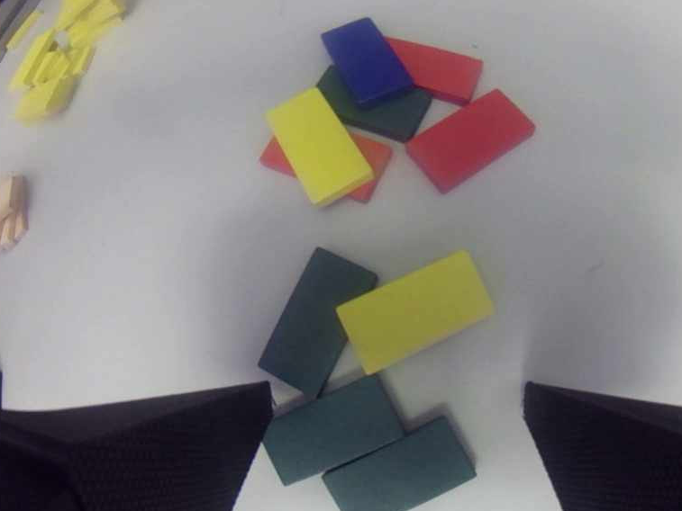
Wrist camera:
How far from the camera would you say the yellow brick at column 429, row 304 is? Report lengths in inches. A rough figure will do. 5 inches
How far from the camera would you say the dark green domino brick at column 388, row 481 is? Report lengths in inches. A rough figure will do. 4 inches
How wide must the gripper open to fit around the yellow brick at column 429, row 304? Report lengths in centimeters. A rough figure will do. 2 centimeters
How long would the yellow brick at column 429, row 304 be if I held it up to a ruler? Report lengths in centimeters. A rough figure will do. 4 centimeters
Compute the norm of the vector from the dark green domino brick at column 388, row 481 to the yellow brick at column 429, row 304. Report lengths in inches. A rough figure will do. 2 inches
